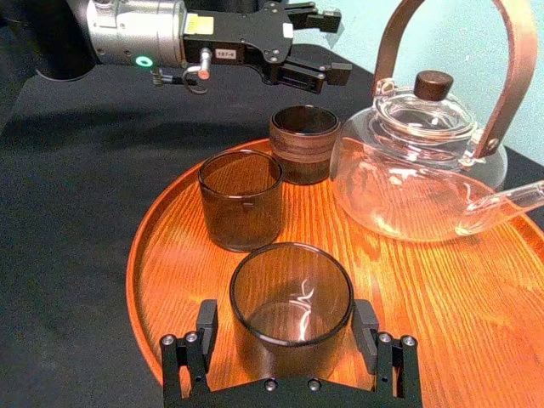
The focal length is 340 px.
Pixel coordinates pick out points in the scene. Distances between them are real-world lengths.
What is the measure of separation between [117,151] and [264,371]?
33.5 cm

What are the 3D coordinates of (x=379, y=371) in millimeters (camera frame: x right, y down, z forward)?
(46, 70, 144)

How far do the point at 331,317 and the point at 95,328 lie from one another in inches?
6.23

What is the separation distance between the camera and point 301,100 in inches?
20.65

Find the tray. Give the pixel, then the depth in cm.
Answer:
(425, 280), 25.0 cm

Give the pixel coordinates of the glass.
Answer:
(291,298)

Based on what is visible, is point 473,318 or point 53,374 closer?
point 53,374

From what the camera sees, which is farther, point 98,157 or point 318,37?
point 318,37

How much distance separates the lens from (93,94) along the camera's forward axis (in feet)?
1.798

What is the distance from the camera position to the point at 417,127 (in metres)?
0.247

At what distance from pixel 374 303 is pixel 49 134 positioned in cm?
45.4

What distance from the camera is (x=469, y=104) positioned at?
18.06 inches

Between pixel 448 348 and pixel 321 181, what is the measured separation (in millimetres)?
191

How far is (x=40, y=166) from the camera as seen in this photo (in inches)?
15.06

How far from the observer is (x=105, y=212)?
31.9 cm

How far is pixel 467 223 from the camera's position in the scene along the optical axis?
9.67 inches

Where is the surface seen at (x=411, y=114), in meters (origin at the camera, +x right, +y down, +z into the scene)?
(0.106, -0.073, 0.256)

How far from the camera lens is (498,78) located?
41.4cm
